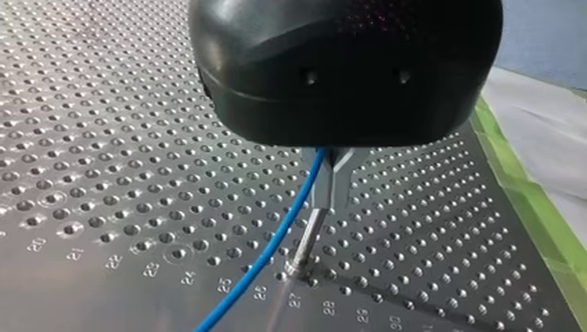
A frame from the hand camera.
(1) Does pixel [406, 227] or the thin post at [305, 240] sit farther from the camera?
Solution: pixel [406, 227]
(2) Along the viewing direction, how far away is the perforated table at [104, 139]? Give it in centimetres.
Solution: Maybe 30.5 centimetres.
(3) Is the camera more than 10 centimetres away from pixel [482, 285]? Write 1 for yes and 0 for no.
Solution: 1
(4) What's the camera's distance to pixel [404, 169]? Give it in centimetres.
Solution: Around 38.5 centimetres.
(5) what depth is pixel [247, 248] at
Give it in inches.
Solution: Around 10.1 inches.
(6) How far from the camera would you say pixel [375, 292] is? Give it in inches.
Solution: 10.1 inches, roughly.
